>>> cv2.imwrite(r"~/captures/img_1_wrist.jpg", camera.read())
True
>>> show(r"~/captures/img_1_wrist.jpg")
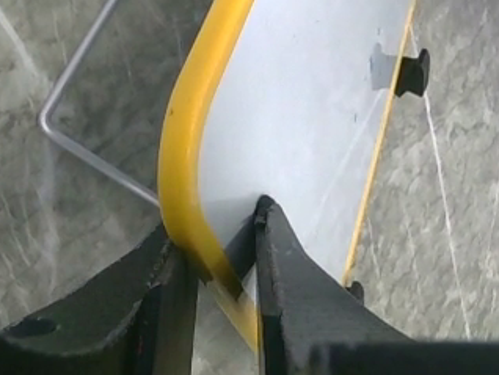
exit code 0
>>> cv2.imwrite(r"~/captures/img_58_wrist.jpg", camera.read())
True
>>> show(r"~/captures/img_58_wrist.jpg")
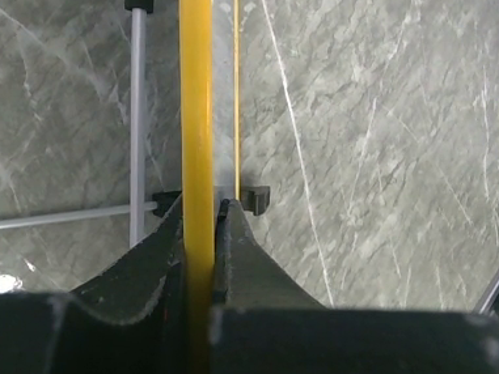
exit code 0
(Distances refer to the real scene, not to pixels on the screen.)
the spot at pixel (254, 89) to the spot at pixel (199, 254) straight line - 24 cm
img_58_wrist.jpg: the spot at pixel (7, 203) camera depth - 25 cm
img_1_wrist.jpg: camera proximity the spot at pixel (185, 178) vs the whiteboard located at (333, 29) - the spot at pixel (185, 178)
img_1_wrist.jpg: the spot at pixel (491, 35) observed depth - 46 cm
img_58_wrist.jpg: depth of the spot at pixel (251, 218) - 35 cm
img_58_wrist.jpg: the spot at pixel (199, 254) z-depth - 10 cm
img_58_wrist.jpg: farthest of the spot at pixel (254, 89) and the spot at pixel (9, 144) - the spot at pixel (254, 89)
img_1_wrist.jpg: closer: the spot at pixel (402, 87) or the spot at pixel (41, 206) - the spot at pixel (41, 206)
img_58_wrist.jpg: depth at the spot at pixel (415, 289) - 47 cm
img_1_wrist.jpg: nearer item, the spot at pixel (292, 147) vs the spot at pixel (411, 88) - the spot at pixel (292, 147)
